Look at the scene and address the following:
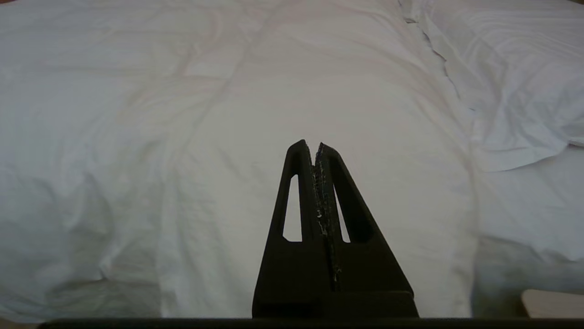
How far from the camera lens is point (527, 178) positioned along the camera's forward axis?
0.399 metres

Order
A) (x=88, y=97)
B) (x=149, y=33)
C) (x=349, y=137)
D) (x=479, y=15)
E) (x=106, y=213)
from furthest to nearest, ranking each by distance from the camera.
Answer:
(x=149, y=33), (x=479, y=15), (x=88, y=97), (x=106, y=213), (x=349, y=137)

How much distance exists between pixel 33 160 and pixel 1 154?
60mm

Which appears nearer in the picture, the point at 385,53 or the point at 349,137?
the point at 349,137

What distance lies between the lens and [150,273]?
41.9 cm

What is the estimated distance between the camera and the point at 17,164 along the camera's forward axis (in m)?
0.444

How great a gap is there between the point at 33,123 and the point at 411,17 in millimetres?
1065

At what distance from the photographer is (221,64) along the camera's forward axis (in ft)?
2.040

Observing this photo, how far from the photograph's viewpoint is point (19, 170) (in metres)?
0.441

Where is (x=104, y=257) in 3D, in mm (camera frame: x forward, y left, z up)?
(449, 292, -142)

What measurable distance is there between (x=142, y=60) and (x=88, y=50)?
0.177 meters

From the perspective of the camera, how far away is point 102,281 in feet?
1.587

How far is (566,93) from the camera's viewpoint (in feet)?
1.328

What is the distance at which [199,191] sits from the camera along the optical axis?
0.362m

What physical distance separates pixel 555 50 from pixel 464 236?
1.279 ft

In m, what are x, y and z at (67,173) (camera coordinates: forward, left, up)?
(0.430, 0.334, -0.011)

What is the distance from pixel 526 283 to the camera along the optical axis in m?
0.390

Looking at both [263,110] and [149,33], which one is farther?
[149,33]

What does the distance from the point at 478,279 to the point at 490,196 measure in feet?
0.383

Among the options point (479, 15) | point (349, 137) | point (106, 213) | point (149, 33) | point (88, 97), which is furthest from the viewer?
point (149, 33)

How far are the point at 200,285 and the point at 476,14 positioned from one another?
2.618 ft

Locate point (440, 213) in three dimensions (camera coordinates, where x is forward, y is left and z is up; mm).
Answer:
(323, -162, -52)
